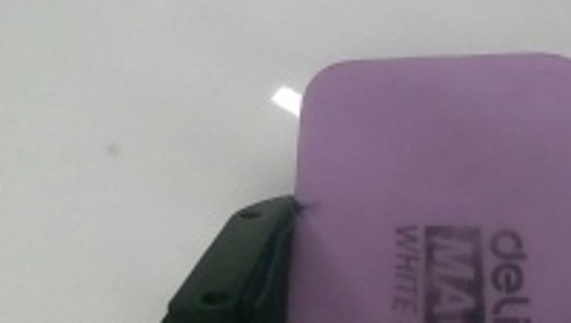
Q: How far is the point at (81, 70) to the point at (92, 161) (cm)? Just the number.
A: 2.7
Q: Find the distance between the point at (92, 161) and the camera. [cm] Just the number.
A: 14.9
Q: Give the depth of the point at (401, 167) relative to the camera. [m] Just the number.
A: 0.096
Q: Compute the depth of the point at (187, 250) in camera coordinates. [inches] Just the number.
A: 5.2
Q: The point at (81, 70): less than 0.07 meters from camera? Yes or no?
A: no
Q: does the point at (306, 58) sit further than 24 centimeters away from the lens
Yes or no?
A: no
